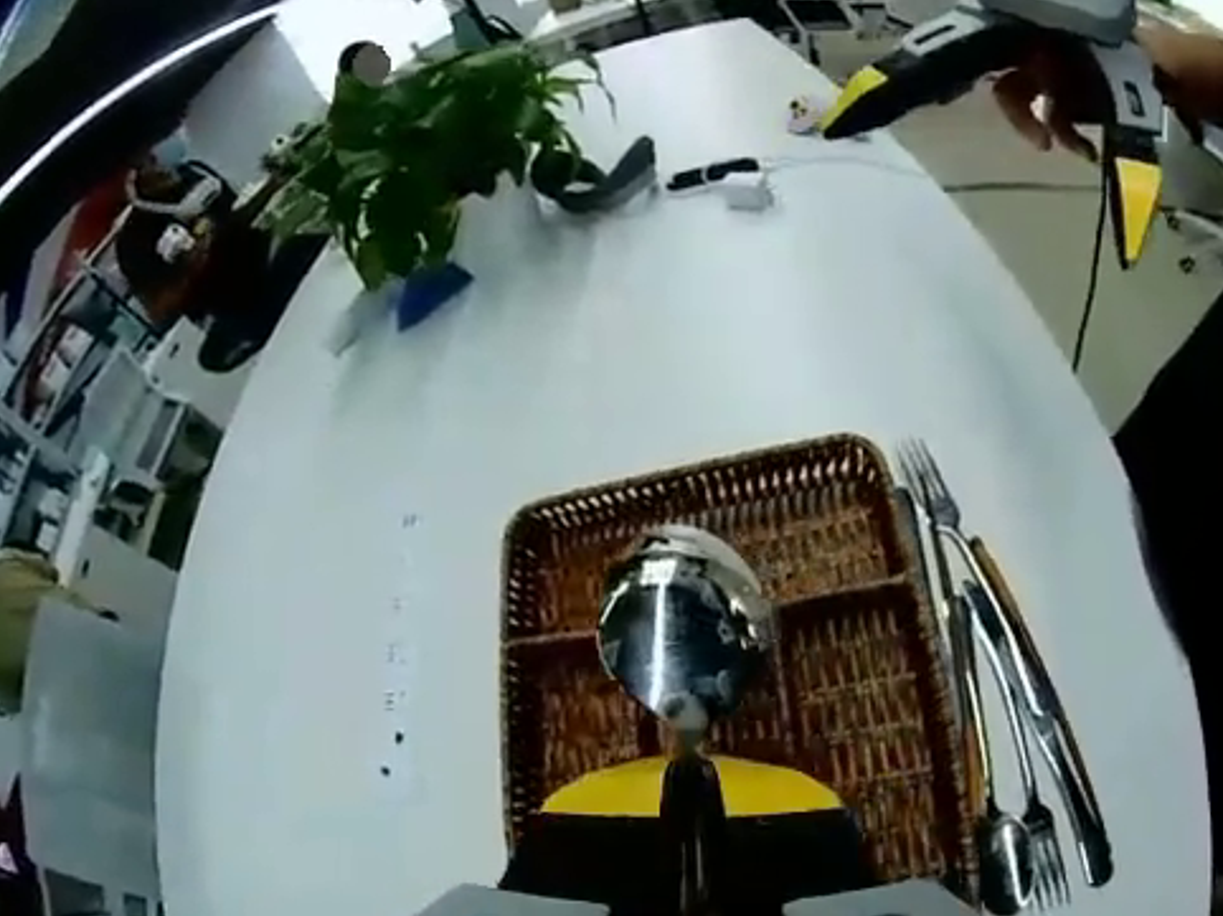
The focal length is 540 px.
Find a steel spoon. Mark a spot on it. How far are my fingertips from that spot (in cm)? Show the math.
Where the fingertips would meet: pixel (659, 740), depth ≈ 12.4 cm
Steel spoon: pixel (678, 625), depth ≈ 13.2 cm
Forward = object depth − fingertip depth = 13.2 − 12.4 = 0.8 cm
Right of the fingertips ≈ 0.5 cm
Down from the fingertips ≈ -2.8 cm
Straight-line distance = √(forward² + right² + down²) = √(0.8² + 0.5² + (-2.8)²) = 3.0 cm
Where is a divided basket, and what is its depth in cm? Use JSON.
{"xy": [823, 503], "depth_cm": 34.8}
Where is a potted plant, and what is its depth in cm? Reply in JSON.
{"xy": [427, 148], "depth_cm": 38.6}
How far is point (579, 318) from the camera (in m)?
0.510
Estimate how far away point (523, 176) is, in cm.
47.8
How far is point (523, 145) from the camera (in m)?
0.441
